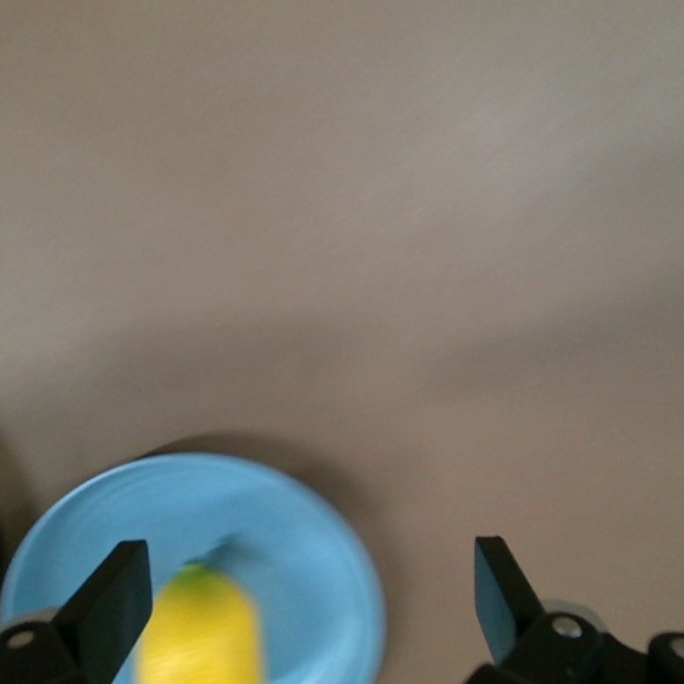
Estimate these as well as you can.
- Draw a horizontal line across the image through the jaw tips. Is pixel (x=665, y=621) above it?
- No.
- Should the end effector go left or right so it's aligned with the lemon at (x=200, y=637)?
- With the gripper as reference, the lemon at (x=200, y=637) sits to the left.
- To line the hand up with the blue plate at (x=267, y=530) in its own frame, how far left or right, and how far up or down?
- To line the gripper up with the blue plate at (x=267, y=530) in its own frame, it should move 3.5cm to the left and 6.1cm down.
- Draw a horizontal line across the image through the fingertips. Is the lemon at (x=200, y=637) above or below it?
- In the image, the lemon at (x=200, y=637) is below the fingertips.
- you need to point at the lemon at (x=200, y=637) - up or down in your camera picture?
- Judging by the wrist camera, the tool tip reaches alignment with the lemon at (x=200, y=637) by moving down.
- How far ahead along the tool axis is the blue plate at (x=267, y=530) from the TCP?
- Along where the gripper points, the separation between its tips and the blue plate at (x=267, y=530) is 13.9cm.
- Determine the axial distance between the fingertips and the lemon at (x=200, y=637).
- Moving straight along its axis, the tool tip reaches the level of the lemon at (x=200, y=637) after 10.0cm.
